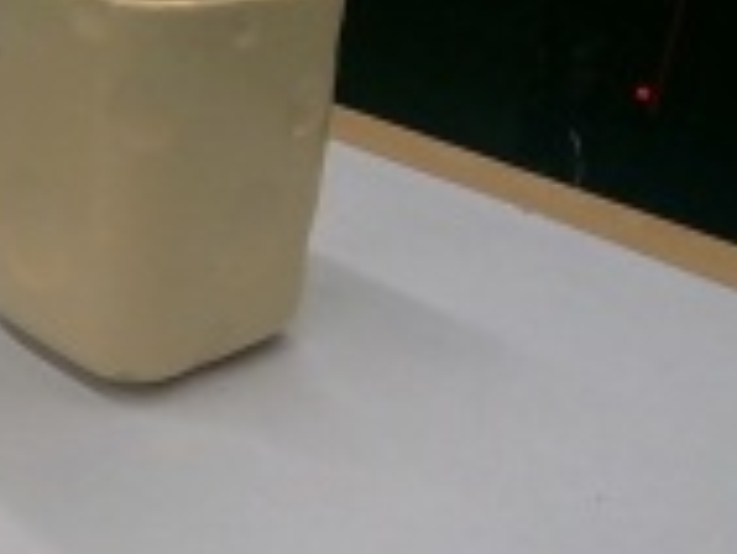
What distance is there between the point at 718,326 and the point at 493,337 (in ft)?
0.277

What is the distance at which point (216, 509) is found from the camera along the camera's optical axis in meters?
0.274

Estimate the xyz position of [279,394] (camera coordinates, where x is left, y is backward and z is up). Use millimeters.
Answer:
(26, -326, -34)

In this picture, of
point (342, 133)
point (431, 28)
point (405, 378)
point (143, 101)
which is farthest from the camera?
point (431, 28)

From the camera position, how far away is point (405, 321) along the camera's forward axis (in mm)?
382

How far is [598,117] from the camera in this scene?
205.2 cm

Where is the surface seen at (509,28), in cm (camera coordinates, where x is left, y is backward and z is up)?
(-18.2, -164.8, 33.6)

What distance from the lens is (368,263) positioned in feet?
1.373

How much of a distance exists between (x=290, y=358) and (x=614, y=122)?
1.782 metres

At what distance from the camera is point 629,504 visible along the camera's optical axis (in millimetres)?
307

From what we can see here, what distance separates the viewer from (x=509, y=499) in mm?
299

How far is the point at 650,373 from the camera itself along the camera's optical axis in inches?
14.80

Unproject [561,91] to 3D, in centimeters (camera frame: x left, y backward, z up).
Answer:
(-29.4, -193.4, 29.2)

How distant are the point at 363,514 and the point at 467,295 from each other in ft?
0.457

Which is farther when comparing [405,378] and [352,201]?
[352,201]

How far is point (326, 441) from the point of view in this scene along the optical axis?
309 millimetres

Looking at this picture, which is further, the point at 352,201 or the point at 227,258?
the point at 352,201

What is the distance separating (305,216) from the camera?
1.083ft

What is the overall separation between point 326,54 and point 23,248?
0.099 meters

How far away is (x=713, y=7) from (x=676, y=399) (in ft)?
5.475

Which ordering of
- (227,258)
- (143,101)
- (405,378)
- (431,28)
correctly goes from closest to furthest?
(143,101), (227,258), (405,378), (431,28)

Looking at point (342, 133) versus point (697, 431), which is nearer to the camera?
point (697, 431)

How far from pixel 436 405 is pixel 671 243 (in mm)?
220
